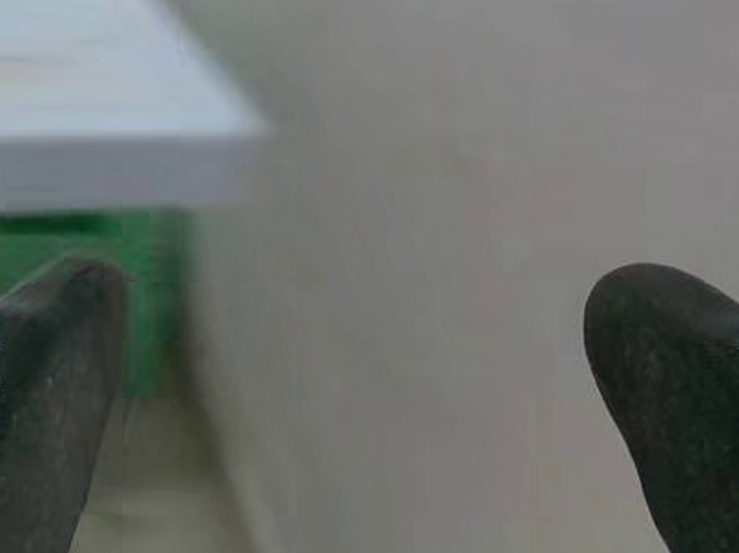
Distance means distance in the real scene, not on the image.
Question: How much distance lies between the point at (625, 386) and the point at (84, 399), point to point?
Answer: 6.5 centimeters.

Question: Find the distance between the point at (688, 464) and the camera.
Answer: 8.4 centimeters.

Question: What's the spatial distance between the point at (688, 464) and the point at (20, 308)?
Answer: 7.3 centimeters.

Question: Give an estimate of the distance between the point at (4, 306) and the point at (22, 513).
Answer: 2.3 centimeters.

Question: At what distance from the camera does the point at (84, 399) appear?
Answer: 8.0 centimeters.

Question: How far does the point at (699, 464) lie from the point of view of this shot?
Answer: 8.1 centimeters.

